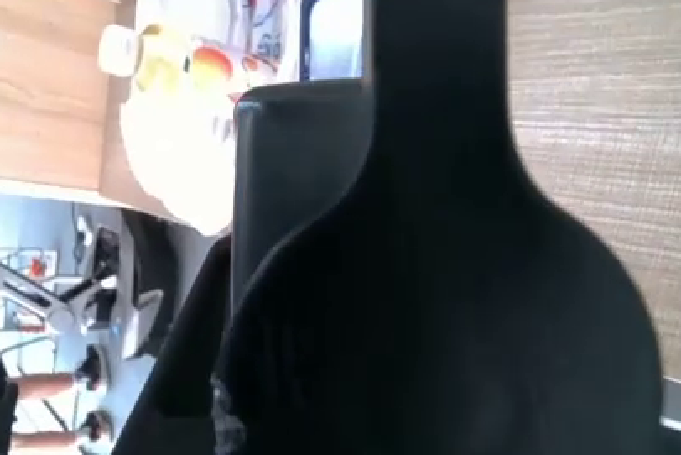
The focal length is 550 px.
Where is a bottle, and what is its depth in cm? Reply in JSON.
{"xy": [176, 62], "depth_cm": 46.8}
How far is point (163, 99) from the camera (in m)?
0.49
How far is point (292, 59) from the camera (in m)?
0.50
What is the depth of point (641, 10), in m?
0.30
